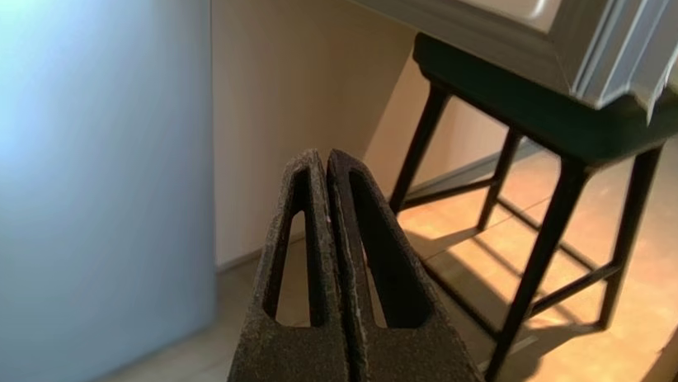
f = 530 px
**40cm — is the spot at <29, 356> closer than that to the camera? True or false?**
False.

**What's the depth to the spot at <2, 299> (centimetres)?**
It's 78.8cm away.

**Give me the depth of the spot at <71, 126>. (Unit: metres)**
0.740m, roughly.

